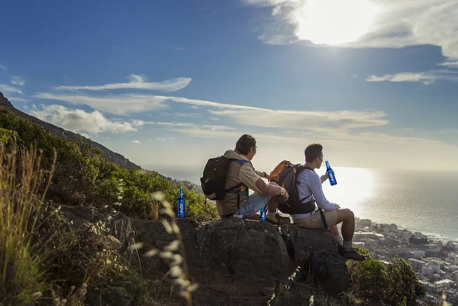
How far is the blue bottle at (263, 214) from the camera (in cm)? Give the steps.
Opposite edges: (265, 204), (261, 221)
True size ≈ 32.7 cm
Size in the image = √((265 - 261)² + (221 - 204)²) = 17 px
Focal length ≈ 300 px
Distance = focal length · true size / size in the image = 300 · 32.7 / 17 = 577.1 cm
